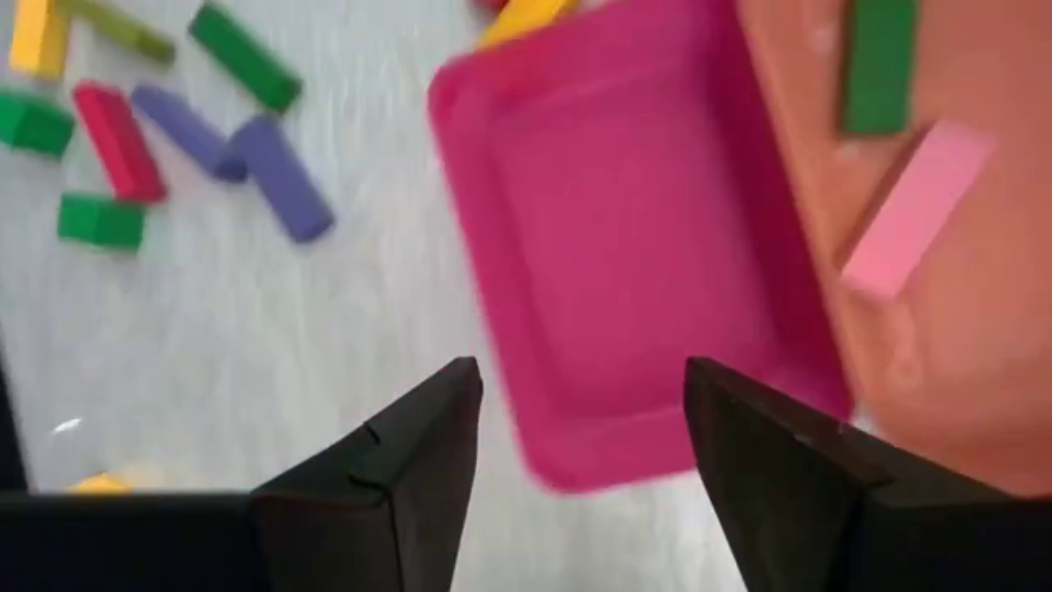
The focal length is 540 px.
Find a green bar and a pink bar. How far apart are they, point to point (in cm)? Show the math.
Green bar: at (878, 66), depth: about 23.1 cm
Pink bar: at (916, 208), depth: about 22.7 cm
Offset in the image plane: about 6.3 cm
Depth offset = 23.1 - 22.7 = 0.4 cm
Total distance = sqrt(offset in the image plane^2 + depth offset^2) = sqrt(6.3^2 + 0.4^2) = 6.3 cm
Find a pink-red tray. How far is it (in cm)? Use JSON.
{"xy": [625, 231], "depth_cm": 27.4}
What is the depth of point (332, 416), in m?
0.32
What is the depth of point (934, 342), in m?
0.24
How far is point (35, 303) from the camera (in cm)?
37.3
